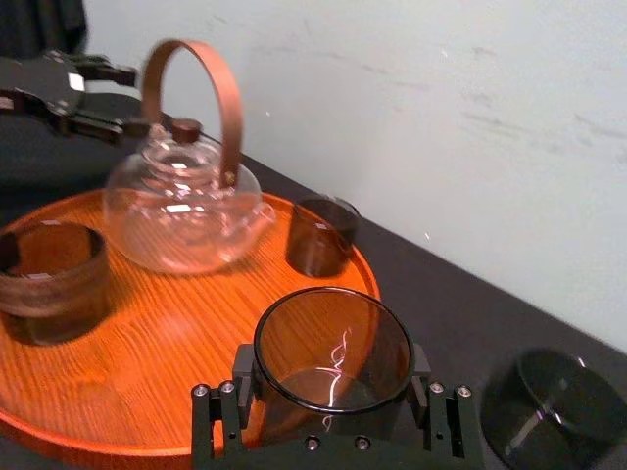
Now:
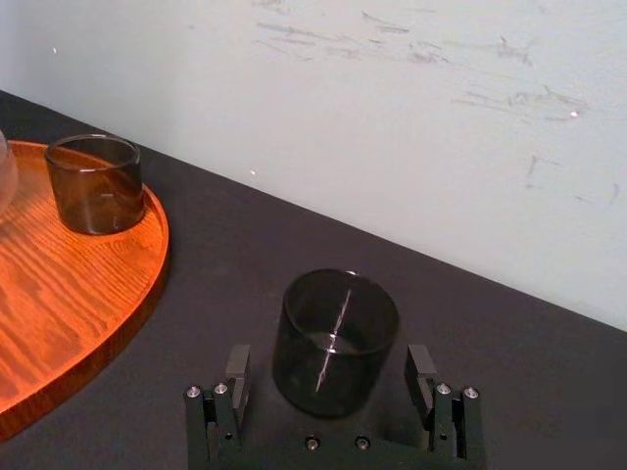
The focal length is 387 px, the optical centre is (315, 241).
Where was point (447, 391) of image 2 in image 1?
on the gripper
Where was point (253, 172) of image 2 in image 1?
[427, 236]
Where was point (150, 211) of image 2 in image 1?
[353, 264]
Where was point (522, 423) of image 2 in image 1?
out of view
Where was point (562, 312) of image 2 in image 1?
out of view
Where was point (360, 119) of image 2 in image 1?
[552, 206]
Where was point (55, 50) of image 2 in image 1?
[268, 113]
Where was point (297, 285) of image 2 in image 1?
[518, 357]
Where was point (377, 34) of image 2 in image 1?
[587, 135]
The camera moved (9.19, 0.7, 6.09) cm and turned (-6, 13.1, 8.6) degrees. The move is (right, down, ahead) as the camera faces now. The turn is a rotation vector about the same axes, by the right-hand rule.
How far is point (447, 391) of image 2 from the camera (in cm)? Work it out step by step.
In image 1: it moves with the camera, so can't triangulate
Estimated depth ≈ 15.1 cm
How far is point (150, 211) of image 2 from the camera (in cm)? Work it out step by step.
In image 1: (353, 264)
Lens distortion: small
Corrected for the turn = (353, 264) rotated by (6, -13.1, -8.6) degrees = (264, 224)
Shift in x = 264 - 150 = 114 px
Pixels from centre = 264 - 315 = -51 px
Depth = (focal length * move right - pixels from centre * move ahead) / shift = (387 * 9.19 - (-51) * 6.09) / 114 = (3556.53 - (-310.59)) / 114 = 3867.12 / 114 = 33.9 cm
